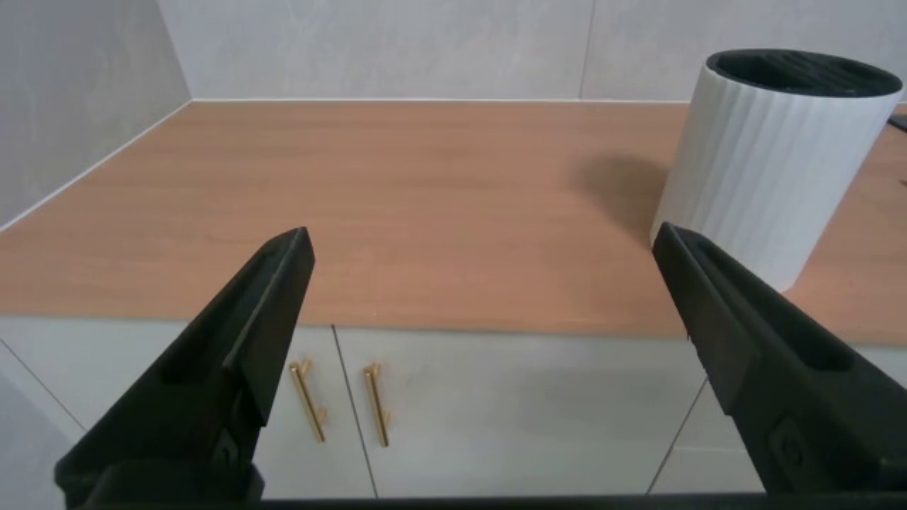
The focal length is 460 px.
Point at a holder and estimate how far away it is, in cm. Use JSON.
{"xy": [778, 160], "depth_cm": 36.3}
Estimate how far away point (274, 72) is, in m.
0.892
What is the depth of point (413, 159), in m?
0.697
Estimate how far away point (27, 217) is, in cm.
58.3
